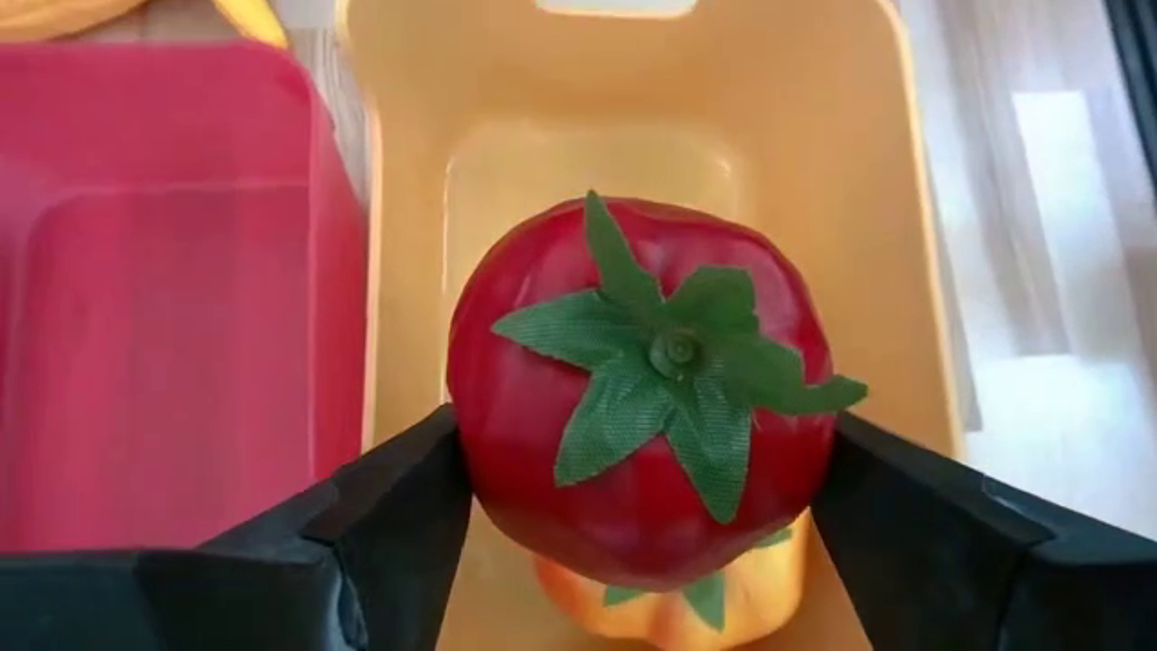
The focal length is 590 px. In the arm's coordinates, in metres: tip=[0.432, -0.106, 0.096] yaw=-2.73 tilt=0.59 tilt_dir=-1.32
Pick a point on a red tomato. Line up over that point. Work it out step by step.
Red tomato: pixel (624, 525)
Where the gripper would land: (638, 433)
Offset right in the picture ≈ -0.008 m
Offset up in the picture ≈ -0.014 m
Picture right, in the arm's axes = (cos(yaw), sin(yaw)) = (cos(-2.73), sin(-2.73)) = (-0.916, -0.400)
Picture up, in the arm's axes = (-sin(yaw), cos(yaw)) = (0.400, -0.916)
Move = offset right × picture right + offset up × picture up = -0.008 × (-0.916, -0.400) + (-0.014) × (0.400, -0.916) = (0.002, 0.016) m
Goal = tip + move = (0.432, -0.106) + (0.002, 0.016) = (0.434, -0.090) m
Distance to move = √(0.002² + 0.016²) = 0.016 m
Lined up before moving (within 0.02 m)? 0.016 < 0.02, so yes
